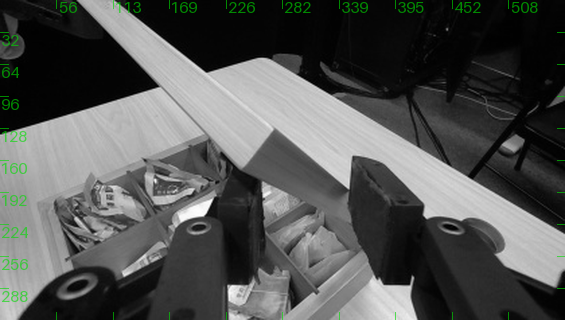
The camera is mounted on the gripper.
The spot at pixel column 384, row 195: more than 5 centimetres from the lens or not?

Yes

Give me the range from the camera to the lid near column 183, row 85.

8.2 centimetres

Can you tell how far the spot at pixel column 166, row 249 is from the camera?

27.1 centimetres

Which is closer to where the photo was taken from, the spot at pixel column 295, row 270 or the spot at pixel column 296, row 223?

The spot at pixel column 295, row 270

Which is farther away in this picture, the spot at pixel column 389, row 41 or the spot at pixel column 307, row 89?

The spot at pixel column 389, row 41

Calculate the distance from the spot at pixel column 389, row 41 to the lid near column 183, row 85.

172.7 centimetres

